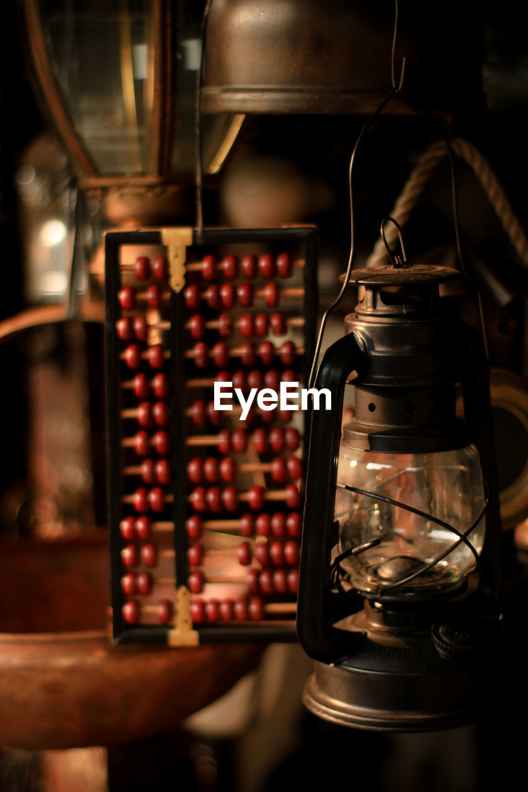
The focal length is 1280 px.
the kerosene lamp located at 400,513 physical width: 9.8 centimeters
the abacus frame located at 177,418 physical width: 12.4 centimeters
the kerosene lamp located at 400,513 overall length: 24.1 centimeters
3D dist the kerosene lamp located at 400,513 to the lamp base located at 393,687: 9.3 centimeters
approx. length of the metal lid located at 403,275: 6.0 centimeters
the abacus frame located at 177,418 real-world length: 25.8 centimeters
